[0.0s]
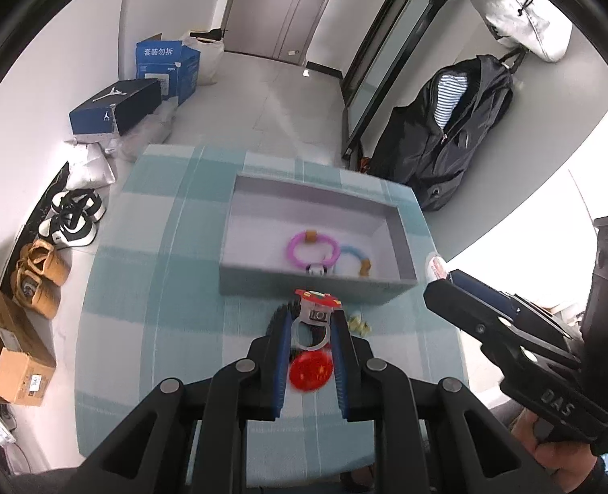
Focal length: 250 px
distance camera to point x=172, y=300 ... 19.8 cm
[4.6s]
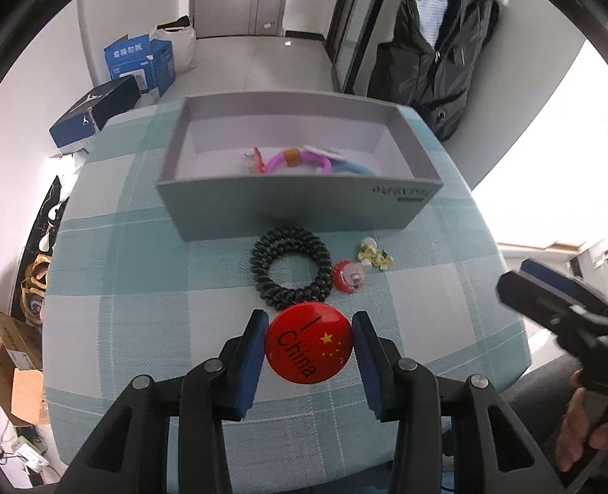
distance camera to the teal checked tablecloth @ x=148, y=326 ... 13.3 cm
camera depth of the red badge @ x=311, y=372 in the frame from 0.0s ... 19.2 cm
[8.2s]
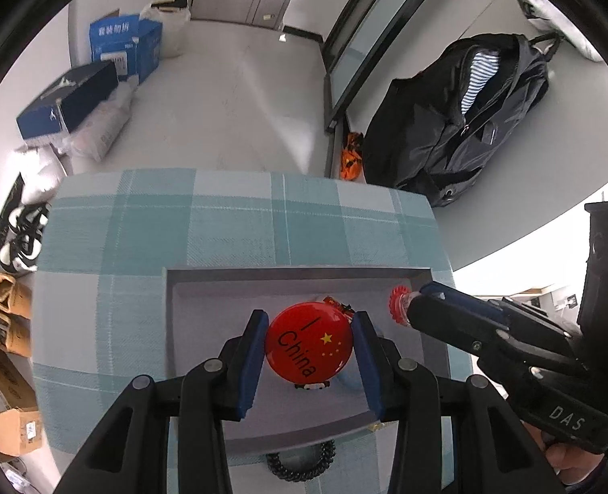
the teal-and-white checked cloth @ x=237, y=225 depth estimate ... 19.7 cm
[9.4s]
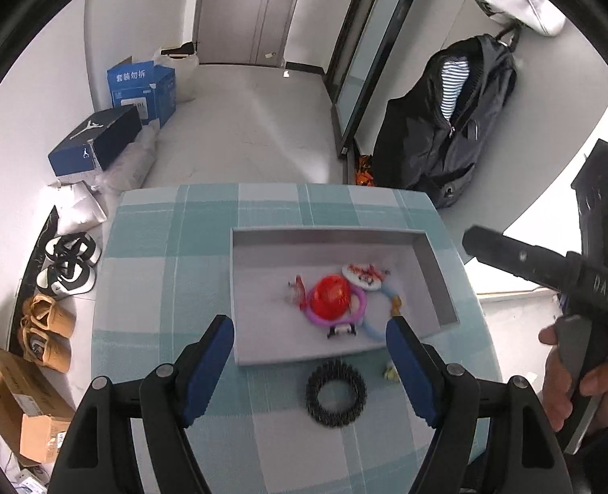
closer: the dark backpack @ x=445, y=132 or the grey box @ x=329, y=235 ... the grey box
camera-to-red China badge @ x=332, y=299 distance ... 21.0 cm
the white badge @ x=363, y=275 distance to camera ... 23.4 cm
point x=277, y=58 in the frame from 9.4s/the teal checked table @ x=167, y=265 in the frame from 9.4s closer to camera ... the teal checked table @ x=167, y=265 in the frame from 9.4s
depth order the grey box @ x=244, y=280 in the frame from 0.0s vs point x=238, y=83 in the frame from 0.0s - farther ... point x=238, y=83 in the frame from 0.0s
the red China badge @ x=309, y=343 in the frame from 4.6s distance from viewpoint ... 10.3 cm
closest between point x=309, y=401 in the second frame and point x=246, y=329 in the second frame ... point x=246, y=329 in the second frame
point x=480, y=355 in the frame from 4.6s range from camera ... 15.5 cm
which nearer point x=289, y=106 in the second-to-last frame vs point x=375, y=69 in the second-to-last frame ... point x=375, y=69 in the second-to-last frame
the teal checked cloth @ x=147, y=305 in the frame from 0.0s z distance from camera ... 18.7 cm
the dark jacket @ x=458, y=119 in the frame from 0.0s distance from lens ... 38.2 cm
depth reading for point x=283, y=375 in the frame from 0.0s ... 7.7 cm
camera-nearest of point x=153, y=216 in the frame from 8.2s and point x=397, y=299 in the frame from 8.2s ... point x=397, y=299 in the frame from 8.2s
